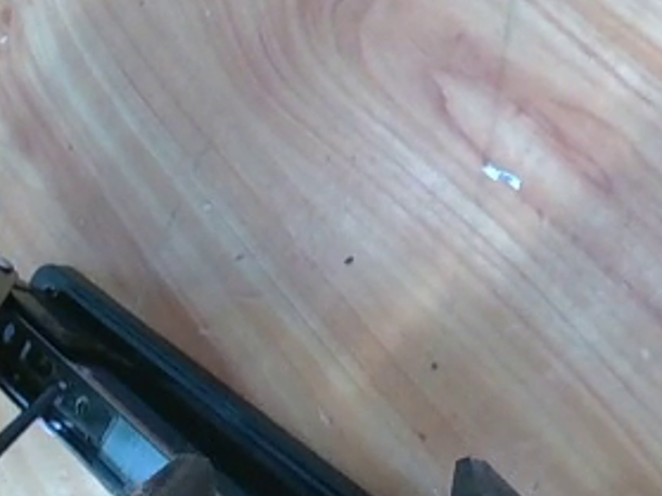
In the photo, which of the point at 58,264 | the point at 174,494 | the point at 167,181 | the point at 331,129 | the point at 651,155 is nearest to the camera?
the point at 174,494

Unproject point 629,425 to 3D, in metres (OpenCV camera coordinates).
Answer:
(0.055, 0.033, 0.165)

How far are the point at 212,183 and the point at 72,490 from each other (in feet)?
0.310

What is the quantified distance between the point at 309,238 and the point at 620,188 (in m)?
0.073

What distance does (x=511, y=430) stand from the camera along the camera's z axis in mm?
179

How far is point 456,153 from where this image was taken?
195 mm

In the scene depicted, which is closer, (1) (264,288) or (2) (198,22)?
(1) (264,288)

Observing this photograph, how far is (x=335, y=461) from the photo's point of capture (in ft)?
0.663

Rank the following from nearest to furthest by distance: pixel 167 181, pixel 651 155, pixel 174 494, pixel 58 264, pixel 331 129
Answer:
pixel 174 494
pixel 651 155
pixel 331 129
pixel 167 181
pixel 58 264

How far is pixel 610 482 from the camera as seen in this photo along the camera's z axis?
166 millimetres

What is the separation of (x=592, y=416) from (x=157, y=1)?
0.160 m

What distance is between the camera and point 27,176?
11.03 inches

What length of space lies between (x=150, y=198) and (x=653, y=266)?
13.4cm

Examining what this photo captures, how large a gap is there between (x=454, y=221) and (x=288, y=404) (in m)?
0.058

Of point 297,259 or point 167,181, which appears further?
point 167,181

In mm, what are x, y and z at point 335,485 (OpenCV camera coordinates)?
(1, 50, 192)

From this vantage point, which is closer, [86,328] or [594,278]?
[594,278]

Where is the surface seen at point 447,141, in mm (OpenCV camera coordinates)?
(24, -22, 197)

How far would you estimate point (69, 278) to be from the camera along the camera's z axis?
0.249 meters

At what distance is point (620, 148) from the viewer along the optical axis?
0.571 ft

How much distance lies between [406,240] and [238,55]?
0.070 meters

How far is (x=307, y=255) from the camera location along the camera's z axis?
21.4cm

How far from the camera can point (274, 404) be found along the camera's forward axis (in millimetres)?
214
